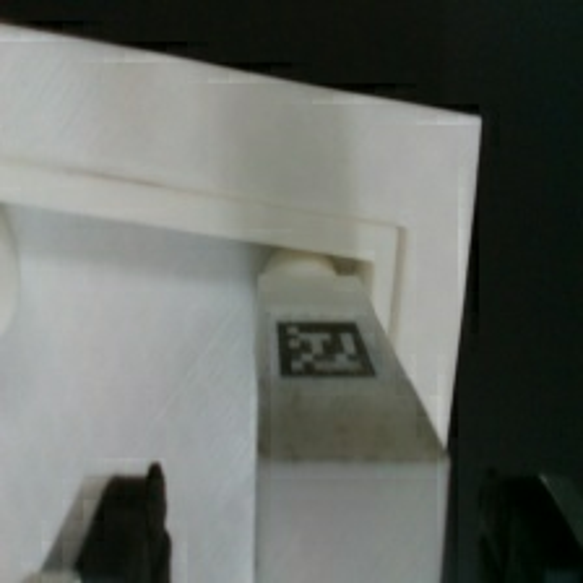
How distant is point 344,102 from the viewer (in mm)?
117

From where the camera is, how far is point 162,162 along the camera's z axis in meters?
0.12

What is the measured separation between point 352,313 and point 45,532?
13.4 cm

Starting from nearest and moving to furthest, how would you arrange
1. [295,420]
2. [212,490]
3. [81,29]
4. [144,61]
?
1. [295,420]
2. [144,61]
3. [81,29]
4. [212,490]

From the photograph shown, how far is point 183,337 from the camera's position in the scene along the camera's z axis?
0.15 metres

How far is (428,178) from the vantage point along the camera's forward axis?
12.3cm

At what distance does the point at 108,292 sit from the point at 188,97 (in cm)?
5.6

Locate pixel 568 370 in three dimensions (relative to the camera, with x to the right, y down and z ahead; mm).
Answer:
(111, 19, 167)

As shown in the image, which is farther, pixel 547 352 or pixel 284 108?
pixel 547 352

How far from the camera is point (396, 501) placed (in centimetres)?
6.6

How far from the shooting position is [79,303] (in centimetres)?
14.4

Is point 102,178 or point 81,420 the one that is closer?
point 102,178

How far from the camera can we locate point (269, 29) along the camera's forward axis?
139 mm

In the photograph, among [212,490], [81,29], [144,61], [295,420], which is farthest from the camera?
[212,490]

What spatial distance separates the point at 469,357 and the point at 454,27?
0.07 meters

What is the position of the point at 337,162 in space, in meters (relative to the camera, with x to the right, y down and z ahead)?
(0.012, -0.020, 0.120)

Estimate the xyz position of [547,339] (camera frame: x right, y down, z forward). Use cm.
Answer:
(10.1, 1.2, 16.5)

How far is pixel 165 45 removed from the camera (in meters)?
0.14

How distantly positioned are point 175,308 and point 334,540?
9.5 cm

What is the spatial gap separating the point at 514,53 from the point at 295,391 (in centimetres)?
12.5

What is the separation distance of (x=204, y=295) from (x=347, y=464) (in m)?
0.09

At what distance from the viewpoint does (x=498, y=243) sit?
0.515 ft

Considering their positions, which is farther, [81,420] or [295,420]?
[81,420]
